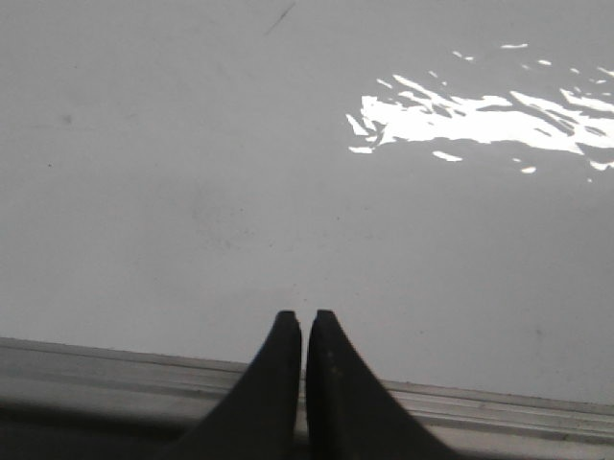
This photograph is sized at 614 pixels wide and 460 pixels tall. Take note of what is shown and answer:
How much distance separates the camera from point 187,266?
6.57 inches

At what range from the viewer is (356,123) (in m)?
0.176

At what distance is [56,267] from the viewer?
0.168m

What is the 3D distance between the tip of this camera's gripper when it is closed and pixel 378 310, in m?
0.052

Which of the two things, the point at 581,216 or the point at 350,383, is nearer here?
the point at 350,383

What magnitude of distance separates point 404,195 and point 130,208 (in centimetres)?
9.9

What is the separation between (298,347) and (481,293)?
3.62 inches

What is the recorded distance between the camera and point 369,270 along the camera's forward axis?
6.51 inches

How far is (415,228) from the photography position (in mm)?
168

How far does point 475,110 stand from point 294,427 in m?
0.143

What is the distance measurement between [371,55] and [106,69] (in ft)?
0.334

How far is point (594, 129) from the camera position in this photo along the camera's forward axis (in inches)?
6.82

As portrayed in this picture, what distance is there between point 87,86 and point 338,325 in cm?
14.0

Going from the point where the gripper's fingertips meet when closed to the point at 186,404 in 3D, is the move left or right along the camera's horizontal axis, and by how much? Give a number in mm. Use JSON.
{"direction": "left", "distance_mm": 35}

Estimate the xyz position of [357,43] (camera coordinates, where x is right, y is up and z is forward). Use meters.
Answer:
(0.019, 0.065, 0.183)

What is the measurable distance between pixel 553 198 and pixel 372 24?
0.306 feet

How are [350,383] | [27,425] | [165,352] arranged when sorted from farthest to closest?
[165,352] → [27,425] → [350,383]

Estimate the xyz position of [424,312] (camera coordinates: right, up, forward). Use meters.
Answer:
(0.040, -0.035, 0.162)

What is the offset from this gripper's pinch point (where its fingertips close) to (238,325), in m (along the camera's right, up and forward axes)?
(-0.023, -0.006, 0.046)

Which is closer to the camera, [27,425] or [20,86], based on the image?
[27,425]

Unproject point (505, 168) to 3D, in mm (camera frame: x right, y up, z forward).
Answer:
(71, 15, 171)

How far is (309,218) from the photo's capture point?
169mm

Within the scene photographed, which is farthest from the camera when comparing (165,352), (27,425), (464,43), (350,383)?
(464,43)

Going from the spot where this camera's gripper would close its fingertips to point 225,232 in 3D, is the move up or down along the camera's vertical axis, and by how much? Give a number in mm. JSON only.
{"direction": "up", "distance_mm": 25}

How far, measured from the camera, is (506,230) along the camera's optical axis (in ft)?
0.548

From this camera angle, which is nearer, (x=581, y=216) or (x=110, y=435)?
(x=110, y=435)

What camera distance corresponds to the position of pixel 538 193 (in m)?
0.169
